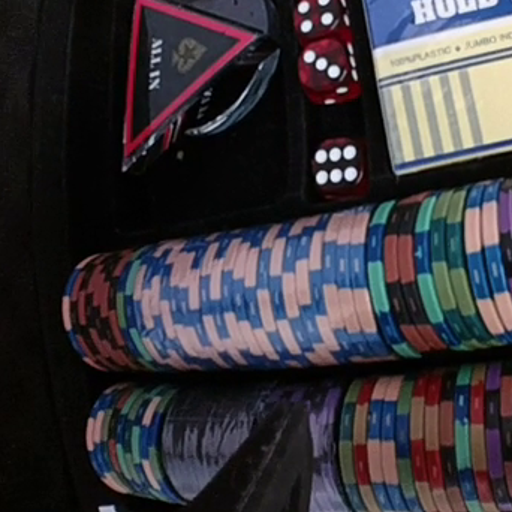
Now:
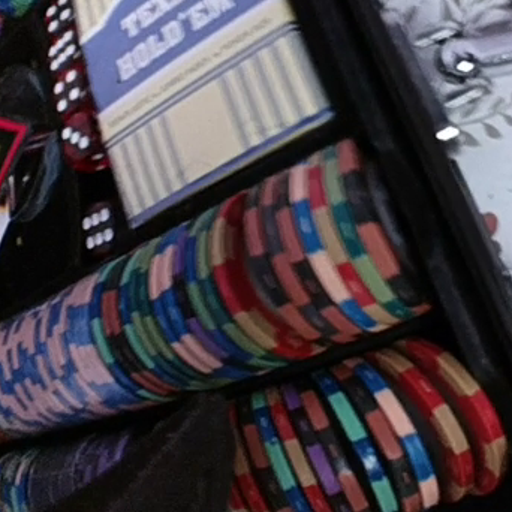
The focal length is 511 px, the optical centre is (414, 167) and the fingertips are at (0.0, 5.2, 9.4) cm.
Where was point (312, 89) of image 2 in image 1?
out of view
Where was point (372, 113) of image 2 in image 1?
out of view
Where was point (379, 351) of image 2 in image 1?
out of view
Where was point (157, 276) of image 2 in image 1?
[477, 229]
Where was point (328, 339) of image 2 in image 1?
out of view
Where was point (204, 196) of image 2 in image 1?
[497, 162]
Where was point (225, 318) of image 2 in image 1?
out of view
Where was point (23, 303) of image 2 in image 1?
[200, 224]
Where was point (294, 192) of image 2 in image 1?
out of view
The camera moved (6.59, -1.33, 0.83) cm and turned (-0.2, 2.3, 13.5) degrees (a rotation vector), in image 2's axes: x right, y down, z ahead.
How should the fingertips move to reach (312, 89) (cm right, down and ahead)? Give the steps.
Same point in image 1: out of view, so can't triangulate
Estimated depth: about 11.1 cm
Right of the camera = (x - centre x) * depth / focal length = (312 - 414) * 11.1 / 511 = -2.2 cm
Down from the camera = (y - centre y) * depth / focal length = (89 - 167) * 11.1 / 511 = -1.7 cm
Offset = (right, down, depth) - fingertips = (-2.2, -1.7, 11.1) - (0.0, 5.2, 9.4) = (-2.2, -6.9, 1.7) cm
Between the fingers? no
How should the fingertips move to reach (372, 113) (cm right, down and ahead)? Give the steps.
Same point in image 1: out of view, so can't triangulate
Estimated depth: about 9.3 cm
Right of the camera = (x - centre x) * depth / focal length = (372 - 414) * 9.3 / 511 = -0.8 cm
Down from the camera = (y - centre y) * depth / focal length = (113 - 167) * 9.3 / 511 = -1.0 cm
Offset = (right, down, depth) - fingertips = (-0.8, -1.0, 9.3) - (0.0, 5.2, 9.4) = (-0.8, -6.2, -0.1) cm
Between the fingers? no
